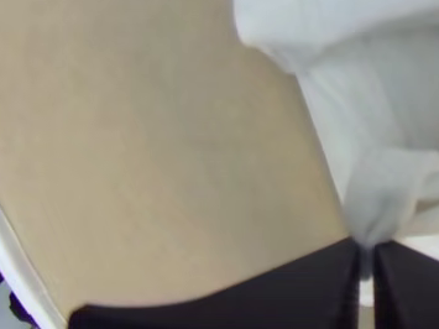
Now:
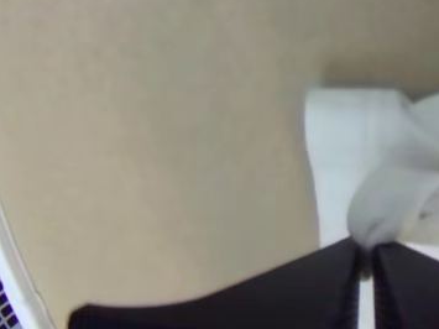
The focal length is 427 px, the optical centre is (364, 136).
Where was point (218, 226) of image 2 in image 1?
[142, 5]
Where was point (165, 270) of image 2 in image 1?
[94, 76]
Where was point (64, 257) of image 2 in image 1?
[3, 101]
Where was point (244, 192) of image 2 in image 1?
out of view
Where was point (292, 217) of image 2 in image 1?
out of view
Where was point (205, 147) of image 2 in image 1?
out of view
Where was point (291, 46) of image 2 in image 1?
out of view
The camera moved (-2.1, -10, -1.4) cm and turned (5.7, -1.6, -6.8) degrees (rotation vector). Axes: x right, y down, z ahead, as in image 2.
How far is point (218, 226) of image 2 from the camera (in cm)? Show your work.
Match in image 1: (142, 5)
Lens distortion: too large to triangulate
Depth: about 19.8 cm
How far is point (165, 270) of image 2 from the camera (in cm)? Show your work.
Match in image 1: (94, 76)
Lens distortion: too large to triangulate
Depth: about 20.5 cm
